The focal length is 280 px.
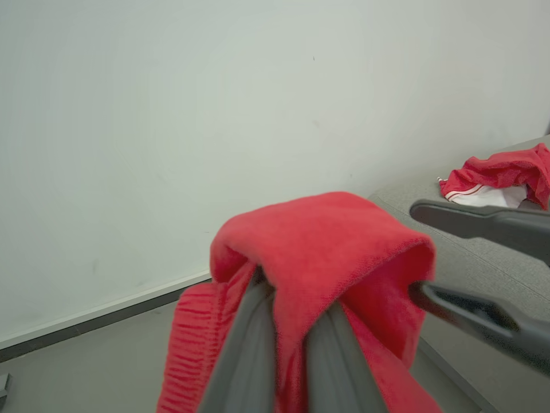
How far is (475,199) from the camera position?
0.529m

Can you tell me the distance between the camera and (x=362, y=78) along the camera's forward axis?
2.550ft

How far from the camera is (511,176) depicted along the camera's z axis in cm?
49.0

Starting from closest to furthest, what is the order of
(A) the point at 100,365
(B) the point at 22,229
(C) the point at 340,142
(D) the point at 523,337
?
(D) the point at 523,337
(B) the point at 22,229
(A) the point at 100,365
(C) the point at 340,142

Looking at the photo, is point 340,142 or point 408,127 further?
point 408,127

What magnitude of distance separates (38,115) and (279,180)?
0.545m

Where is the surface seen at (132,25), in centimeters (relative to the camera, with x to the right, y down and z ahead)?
(-26.2, -33.4, 52.2)

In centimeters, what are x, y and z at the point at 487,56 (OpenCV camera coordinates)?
(73.6, -52.1, 93.4)

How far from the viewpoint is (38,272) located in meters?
0.624

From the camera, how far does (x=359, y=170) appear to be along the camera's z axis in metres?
0.926

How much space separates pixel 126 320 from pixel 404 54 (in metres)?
1.093

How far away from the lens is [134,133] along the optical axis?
59.9cm

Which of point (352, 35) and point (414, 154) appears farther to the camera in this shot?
point (414, 154)

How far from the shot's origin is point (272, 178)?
791 mm

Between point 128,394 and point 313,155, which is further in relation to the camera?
point 313,155

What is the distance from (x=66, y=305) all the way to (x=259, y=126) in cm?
66.0

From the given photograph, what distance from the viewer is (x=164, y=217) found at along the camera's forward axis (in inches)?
27.67

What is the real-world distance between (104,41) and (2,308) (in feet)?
2.074

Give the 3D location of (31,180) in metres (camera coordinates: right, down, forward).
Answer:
(-0.482, -0.051, 0.550)

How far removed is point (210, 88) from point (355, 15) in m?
0.407

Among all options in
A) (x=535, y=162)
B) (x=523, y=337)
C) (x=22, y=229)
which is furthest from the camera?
(x=22, y=229)

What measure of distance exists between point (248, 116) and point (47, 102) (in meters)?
0.397

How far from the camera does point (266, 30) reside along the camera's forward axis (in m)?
0.624
